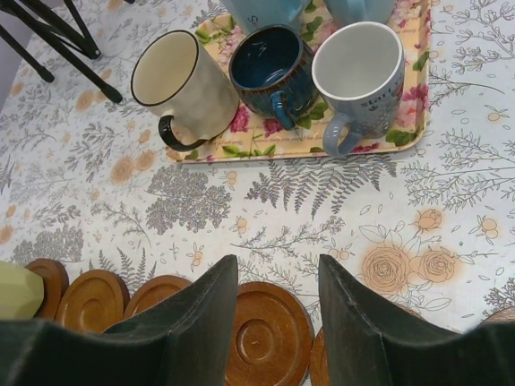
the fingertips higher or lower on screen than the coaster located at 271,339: higher
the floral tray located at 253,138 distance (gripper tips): 27.0 centimetres
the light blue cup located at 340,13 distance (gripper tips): 30.4 centimetres
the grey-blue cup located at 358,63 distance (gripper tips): 21.1 centimetres
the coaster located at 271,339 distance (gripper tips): 19.1 centimetres
